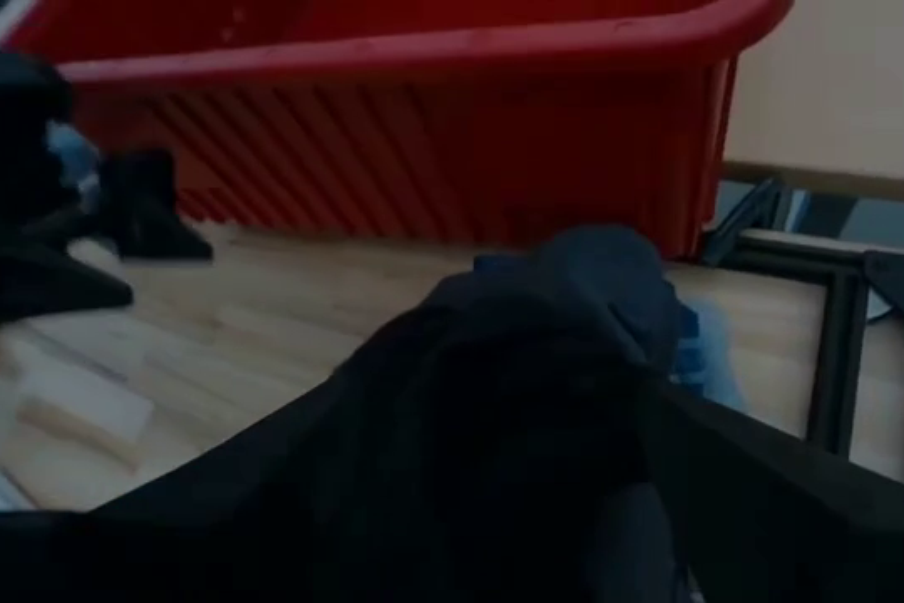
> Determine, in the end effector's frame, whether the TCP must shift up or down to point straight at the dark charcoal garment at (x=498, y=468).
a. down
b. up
a.
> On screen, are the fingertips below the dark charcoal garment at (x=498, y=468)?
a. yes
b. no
b.
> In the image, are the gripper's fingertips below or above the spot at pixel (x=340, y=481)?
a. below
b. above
b.
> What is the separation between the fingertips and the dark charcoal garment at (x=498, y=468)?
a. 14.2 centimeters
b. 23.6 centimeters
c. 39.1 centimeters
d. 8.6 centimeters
d.
